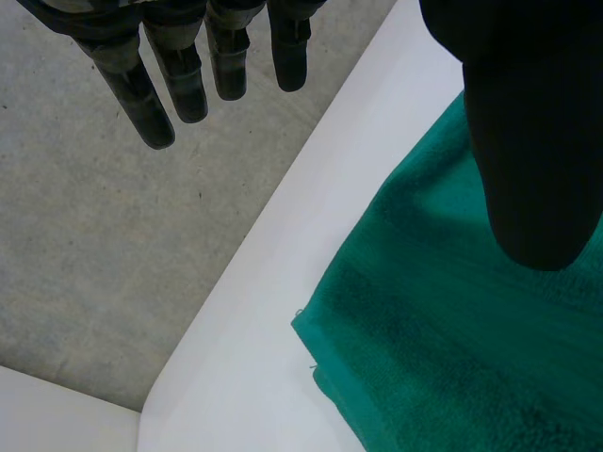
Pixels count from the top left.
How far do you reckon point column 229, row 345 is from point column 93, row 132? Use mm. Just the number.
360
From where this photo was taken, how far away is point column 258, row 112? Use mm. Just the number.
601
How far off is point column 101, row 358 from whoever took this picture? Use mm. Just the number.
579
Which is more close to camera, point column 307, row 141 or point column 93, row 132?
point column 93, row 132
